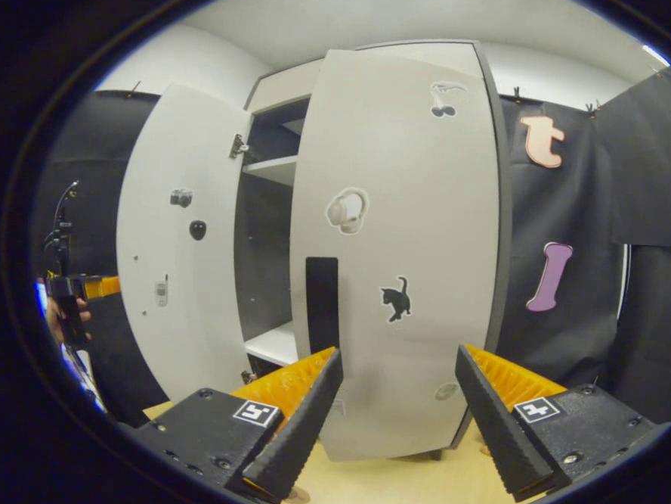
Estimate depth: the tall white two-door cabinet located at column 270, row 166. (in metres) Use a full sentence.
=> The tall white two-door cabinet located at column 270, row 166 sits 0.458 metres from the camera.
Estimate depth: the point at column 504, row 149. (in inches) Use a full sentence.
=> The z-distance from the camera to the point at column 504, row 149 is 9.7 inches.
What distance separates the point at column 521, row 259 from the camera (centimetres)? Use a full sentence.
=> The estimated depth of the point at column 521, row 259 from the camera is 65.8 centimetres.
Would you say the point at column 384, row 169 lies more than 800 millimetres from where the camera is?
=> no
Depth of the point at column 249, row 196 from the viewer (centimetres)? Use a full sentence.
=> The point at column 249, row 196 is at a depth of 51.7 centimetres.
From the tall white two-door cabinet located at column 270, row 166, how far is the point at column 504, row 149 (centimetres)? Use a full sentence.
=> The estimated distance from the point at column 504, row 149 to the tall white two-door cabinet located at column 270, row 166 is 42.4 centimetres.
